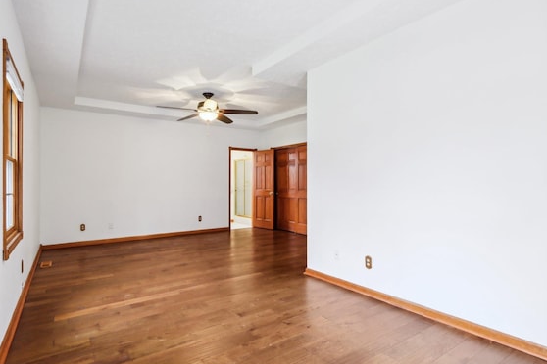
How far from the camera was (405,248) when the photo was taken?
9.17 ft

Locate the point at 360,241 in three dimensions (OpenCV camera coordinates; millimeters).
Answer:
(907, 627, 3178)

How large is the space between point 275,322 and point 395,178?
5.58ft

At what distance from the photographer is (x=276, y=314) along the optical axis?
8.53 feet

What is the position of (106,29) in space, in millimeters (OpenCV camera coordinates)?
(-1645, -1495, 2891)

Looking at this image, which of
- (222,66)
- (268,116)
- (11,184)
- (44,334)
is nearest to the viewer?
(44,334)

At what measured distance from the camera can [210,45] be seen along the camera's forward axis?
3.27 m

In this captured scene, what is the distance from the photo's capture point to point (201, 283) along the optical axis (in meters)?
3.38

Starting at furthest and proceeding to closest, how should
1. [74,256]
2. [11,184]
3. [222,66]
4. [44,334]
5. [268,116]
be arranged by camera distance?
1. [268,116]
2. [74,256]
3. [222,66]
4. [11,184]
5. [44,334]

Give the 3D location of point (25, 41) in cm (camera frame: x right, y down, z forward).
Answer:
(-237, -135, 278)

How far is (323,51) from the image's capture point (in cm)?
320

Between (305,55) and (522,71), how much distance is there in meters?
1.86

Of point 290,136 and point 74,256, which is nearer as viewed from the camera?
point 74,256

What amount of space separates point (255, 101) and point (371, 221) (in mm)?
3343

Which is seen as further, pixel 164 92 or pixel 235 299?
pixel 164 92

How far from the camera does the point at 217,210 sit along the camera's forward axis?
23.2ft

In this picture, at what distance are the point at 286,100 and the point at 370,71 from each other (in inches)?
99.3

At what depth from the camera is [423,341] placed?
220 cm

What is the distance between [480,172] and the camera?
2.34m

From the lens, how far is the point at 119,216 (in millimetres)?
5727

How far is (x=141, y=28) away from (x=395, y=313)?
3.57m

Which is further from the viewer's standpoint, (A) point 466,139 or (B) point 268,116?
(B) point 268,116

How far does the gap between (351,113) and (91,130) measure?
4.79m
